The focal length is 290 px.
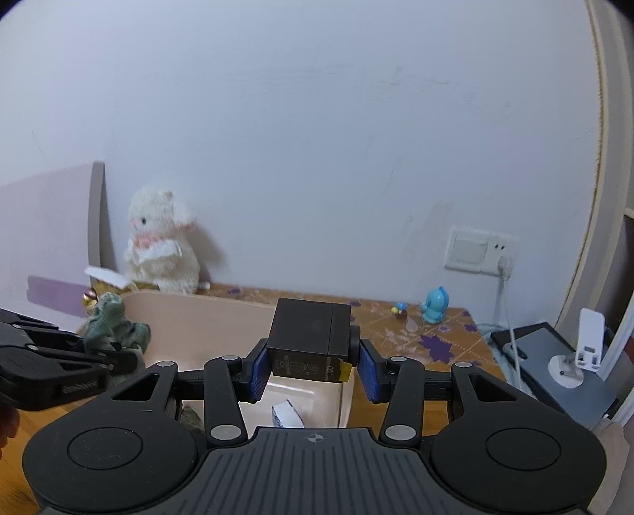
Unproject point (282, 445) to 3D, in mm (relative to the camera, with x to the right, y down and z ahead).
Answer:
(-7, 34, 54)

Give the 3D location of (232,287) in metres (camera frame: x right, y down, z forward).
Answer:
(-0.181, 0.019, 0.625)

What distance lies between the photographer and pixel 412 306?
1.959ft

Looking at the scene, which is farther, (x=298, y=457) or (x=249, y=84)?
(x=249, y=84)

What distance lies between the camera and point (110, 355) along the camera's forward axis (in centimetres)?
17.5

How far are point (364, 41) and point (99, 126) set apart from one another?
24.09 inches

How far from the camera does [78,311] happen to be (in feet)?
1.89

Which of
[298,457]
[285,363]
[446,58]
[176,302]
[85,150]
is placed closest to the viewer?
[298,457]

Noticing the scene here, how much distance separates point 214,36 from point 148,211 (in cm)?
37.3

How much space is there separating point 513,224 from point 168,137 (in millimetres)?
746

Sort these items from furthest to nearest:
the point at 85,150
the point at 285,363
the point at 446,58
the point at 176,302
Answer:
the point at 85,150 > the point at 446,58 > the point at 176,302 > the point at 285,363

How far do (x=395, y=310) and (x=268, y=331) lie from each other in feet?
0.94

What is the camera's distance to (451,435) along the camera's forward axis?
2.11 inches

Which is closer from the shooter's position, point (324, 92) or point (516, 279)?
point (324, 92)

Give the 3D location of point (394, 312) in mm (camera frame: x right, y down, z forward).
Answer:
(149, 65, 551)

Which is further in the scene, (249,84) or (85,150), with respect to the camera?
(85,150)

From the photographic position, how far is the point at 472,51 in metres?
0.39

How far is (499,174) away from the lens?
485 millimetres

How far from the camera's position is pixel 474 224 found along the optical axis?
53.4 centimetres

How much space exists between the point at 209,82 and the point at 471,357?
70.0 centimetres

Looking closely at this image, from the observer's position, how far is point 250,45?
42.2 centimetres

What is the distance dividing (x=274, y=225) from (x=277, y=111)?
0.729 ft

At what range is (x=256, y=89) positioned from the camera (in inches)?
18.17
